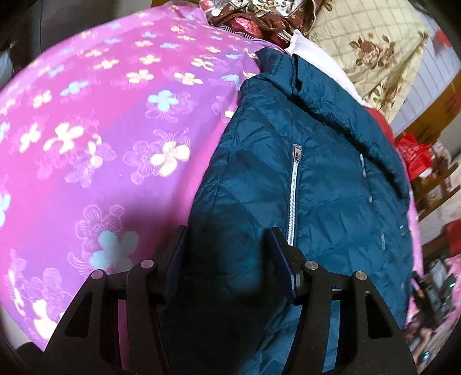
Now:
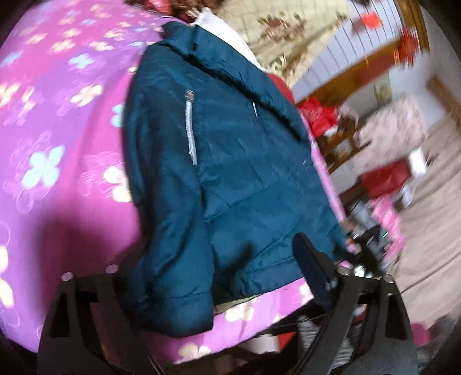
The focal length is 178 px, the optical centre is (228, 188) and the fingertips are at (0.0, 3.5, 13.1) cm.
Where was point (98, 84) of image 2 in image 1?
[186, 138]
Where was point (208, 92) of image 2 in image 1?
[318, 146]
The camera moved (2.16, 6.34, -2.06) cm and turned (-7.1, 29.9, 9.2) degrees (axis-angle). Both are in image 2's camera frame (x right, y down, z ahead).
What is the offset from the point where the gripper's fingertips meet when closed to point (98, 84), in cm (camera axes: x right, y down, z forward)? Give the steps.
In image 1: (186, 138)
Lens distortion: too large to triangulate
Depth ≈ 14.2 cm
Right of the camera ≈ -15.5 cm
Down from the camera ≈ -12.5 cm
From the fingertips = (right, down, depth) - fingertips = (-15.5, -12.5, 14.2) - (0.0, 3.5, 13.1) = (-15.5, -16.0, 1.1) cm
Between the fingers? no
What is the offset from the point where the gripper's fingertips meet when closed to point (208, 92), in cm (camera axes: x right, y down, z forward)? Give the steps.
In image 1: (318, 146)
Lens distortion: too large to triangulate
Depth ≈ 25.7 cm
Right of the camera ≈ -3.2 cm
Down from the camera ≈ -15.6 cm
From the fingertips = (right, down, depth) - fingertips = (-3.2, -15.6, 25.7) - (0.0, 3.5, 13.1) = (-3.2, -19.1, 12.6) cm
Between the fingers? no
